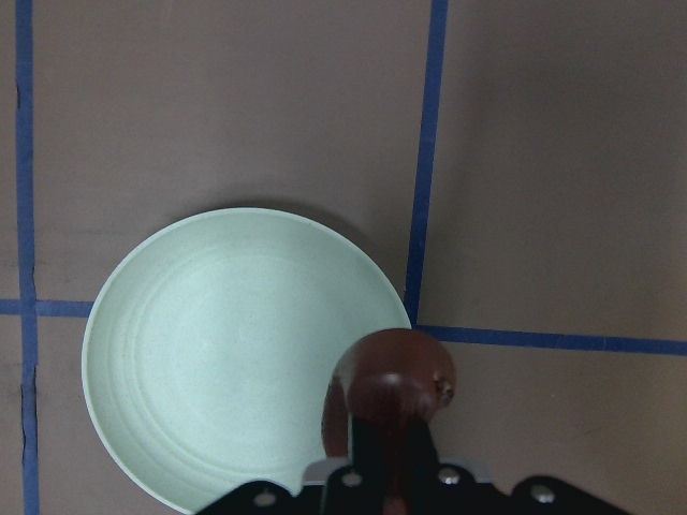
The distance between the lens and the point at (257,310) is 32 cm.
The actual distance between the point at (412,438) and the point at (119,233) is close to 25 cm.
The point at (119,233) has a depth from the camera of 31 cm.
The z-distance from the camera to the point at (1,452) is 33 cm.
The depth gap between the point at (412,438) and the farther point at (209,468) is 19 cm.
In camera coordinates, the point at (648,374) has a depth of 34 cm.
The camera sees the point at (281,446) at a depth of 33 cm.
